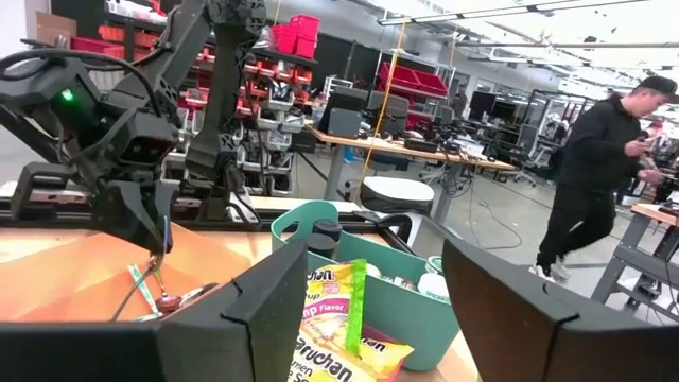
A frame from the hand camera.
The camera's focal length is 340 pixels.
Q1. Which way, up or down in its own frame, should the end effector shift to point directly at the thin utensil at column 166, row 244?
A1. Down.

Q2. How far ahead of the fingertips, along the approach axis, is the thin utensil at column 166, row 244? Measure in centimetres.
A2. 21 centimetres.

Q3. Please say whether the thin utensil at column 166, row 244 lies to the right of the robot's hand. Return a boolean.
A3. False

